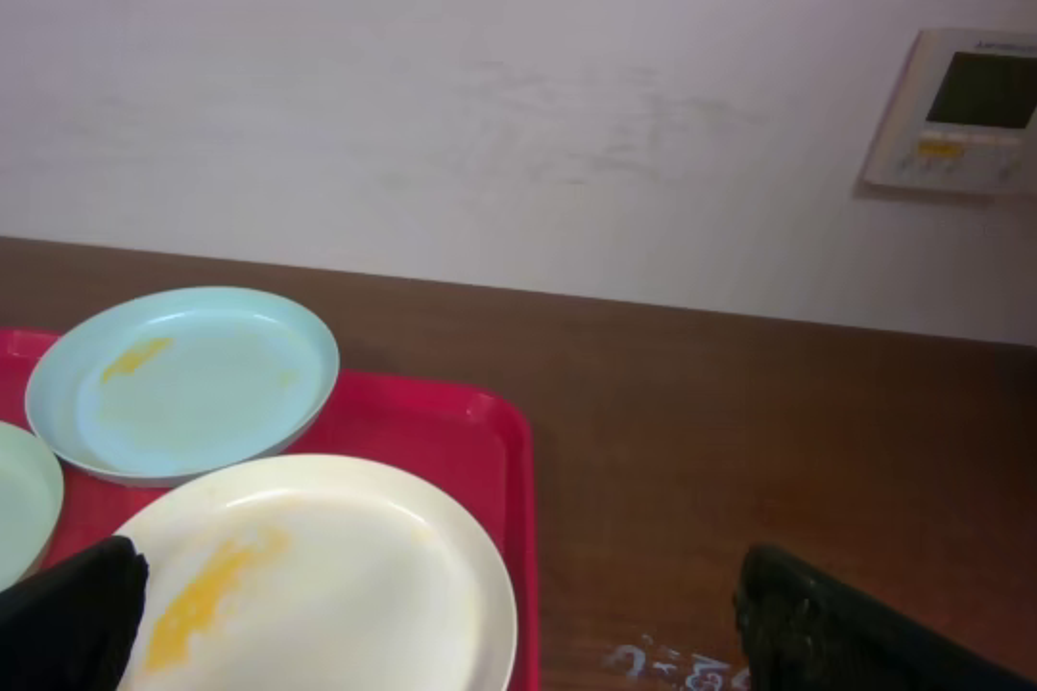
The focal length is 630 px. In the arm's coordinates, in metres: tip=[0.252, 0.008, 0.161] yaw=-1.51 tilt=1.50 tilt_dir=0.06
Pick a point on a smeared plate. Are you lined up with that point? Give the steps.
Smeared plate: at (329, 586)
Going straight down, the gripper lands: below the image
Gap right in the image ≈ -0.040 m
Gap up in the image ≈ 0.137 m
Image right, in the arm's axes = (cos(yaw), sin(yaw)) = (cos(-1.51), sin(-1.51)) = (0.061, -0.998)
Image up, in the arm's axes = (-sin(yaw), cos(yaw)) = (0.998, 0.061)
Move = gap right × image right + gap up × image up = -0.040 × (0.061, -0.998) + 0.137 × (0.998, 0.061) = (0.134, 0.048) m
Goal = tip + move = (0.252, 0.008) + (0.134, 0.048) = (0.386, 0.056) m
Length of the move = √(0.134² + 0.048²) = 0.142 m
Lined up (within 0.02 m)? 0.142 ≥ 0.02, so no
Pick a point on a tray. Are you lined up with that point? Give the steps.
Tray: at (434, 428)
Going straight down, the gripper lands: below the image
Gap right in the image ≈ 0.009 m
Gap up in the image ≈ 0.270 m
Image right, in the arm's axes = (cos(yaw), sin(yaw)) = (cos(-1.51), sin(-1.51)) = (0.061, -0.998)
Image up, in the arm's axes = (-sin(yaw), cos(yaw)) = (0.998, 0.061)
Move = gap right × image right + gap up × image up = 0.009 × (0.061, -0.998) + 0.270 × (0.998, 0.061) = (0.270, 0.007) m
Goal = tip + move = (0.252, 0.008) + (0.270, 0.007) = (0.522, 0.015) m
Length of the move = √(0.270² + 0.007²) = 0.270 m
Lined up (within 0.02 m)? 0.270 ≥ 0.02, so no
